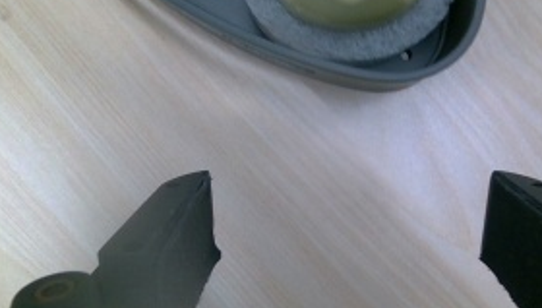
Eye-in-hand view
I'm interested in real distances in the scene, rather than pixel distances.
- distance from the spot at x=531, y=283 to the spot at x=153, y=148: 0.15 meters
- depth of the spot at x=422, y=262: 0.18 meters
- the spot at x=531, y=283 camera distance: 0.08 meters
